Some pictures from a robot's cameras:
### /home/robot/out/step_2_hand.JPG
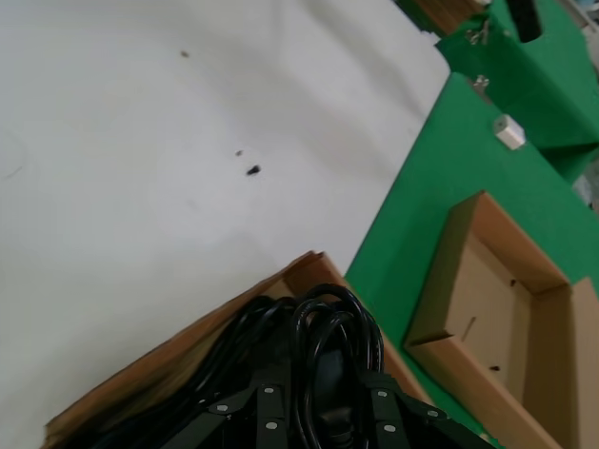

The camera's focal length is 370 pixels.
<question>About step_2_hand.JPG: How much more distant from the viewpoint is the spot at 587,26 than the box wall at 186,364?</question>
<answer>About 328.0 cm further away.</answer>
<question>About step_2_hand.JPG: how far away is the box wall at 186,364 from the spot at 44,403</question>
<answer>7.6 cm or so.</answer>
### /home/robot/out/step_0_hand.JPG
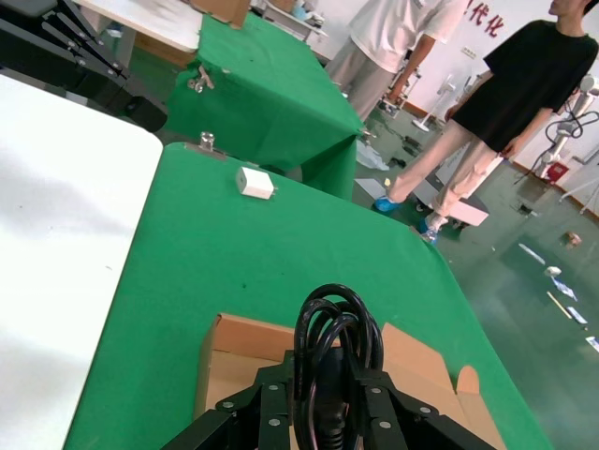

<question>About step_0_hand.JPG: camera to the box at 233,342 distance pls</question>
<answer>The box at 233,342 sits about 35.9 cm away.</answer>
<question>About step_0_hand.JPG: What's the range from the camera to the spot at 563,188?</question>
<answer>626.4 cm, roughly.</answer>
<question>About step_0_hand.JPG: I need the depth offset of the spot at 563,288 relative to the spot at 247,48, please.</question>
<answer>Looks like 211.3 cm.</answer>
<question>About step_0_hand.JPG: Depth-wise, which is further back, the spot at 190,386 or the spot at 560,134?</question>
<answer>I think the spot at 560,134.</answer>
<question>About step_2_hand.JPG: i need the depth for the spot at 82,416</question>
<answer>Around 18.9 cm.</answer>
